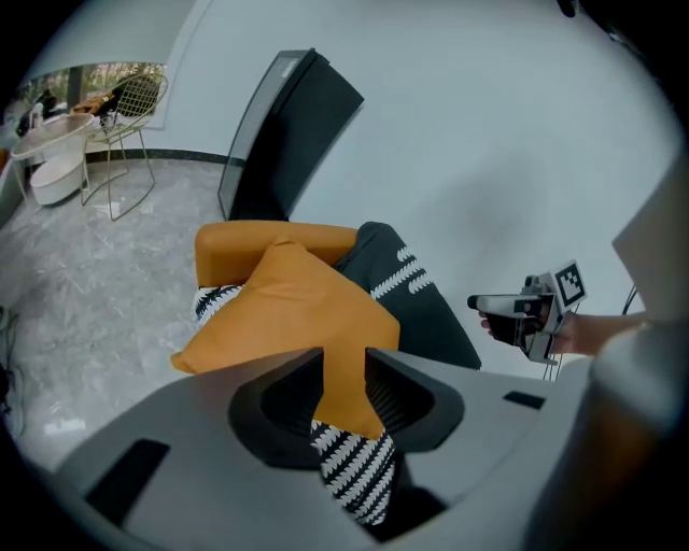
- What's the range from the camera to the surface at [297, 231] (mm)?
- Roughly 452 millimetres.
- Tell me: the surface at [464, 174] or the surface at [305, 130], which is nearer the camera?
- The surface at [464, 174] is nearer.
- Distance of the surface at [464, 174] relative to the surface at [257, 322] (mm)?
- It's about 736 millimetres.
